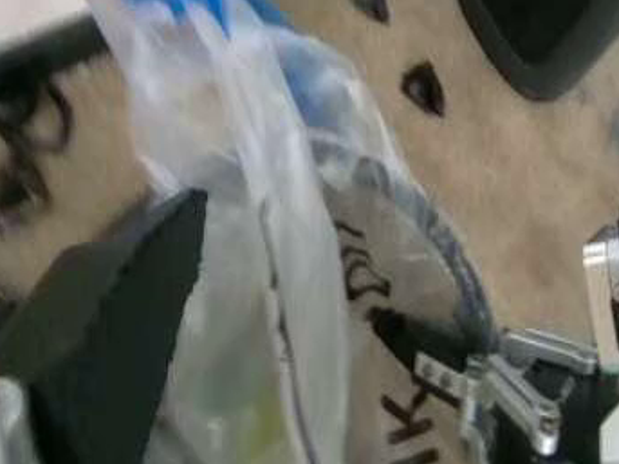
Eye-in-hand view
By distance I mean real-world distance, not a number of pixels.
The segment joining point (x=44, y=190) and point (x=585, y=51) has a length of 66.7 cm.
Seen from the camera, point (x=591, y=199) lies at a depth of 79.7 cm.
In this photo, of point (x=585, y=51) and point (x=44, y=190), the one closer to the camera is point (x=44, y=190).
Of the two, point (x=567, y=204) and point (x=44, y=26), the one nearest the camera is point (x=44, y=26).
